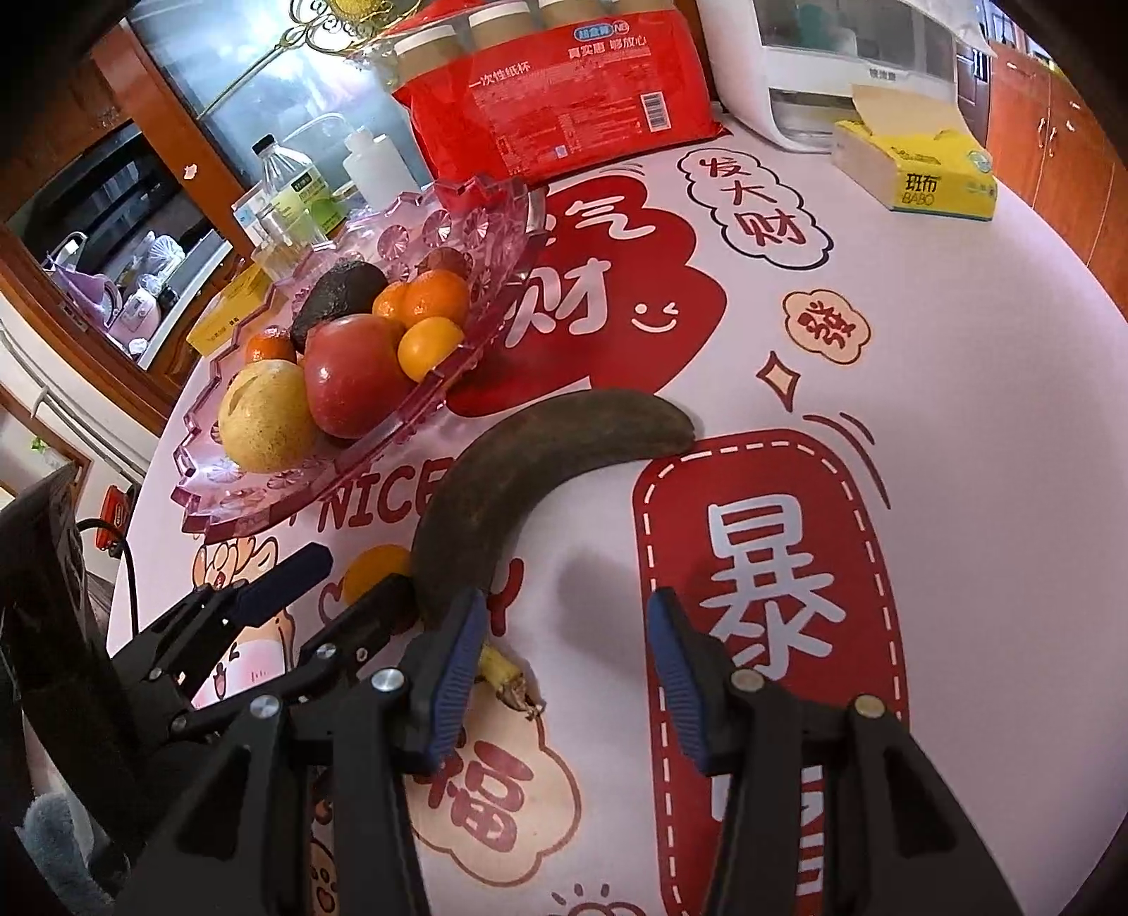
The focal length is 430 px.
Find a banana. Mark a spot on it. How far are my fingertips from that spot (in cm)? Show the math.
Where the fingertips would meet: at (569, 603), depth ≈ 12.9 cm
Banana: at (562, 437), depth ≈ 16.3 cm
Ahead = object depth − fingertip depth = 16.3 − 12.9 = 3.4 cm
Right of the fingertips ≈ -0.2 cm
Down from the fingertips ≈ -5.5 cm
Total distance = √(ahead² + right² + down²) = √(3.4² + (-0.2)² + (-5.5)²) = 6.5 cm
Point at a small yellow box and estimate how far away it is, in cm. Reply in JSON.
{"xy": [244, 294], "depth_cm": 39.6}
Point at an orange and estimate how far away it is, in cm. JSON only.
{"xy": [432, 338], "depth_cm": 18.8}
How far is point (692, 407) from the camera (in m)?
0.183
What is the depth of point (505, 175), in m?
0.317
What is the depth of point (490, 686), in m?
0.152
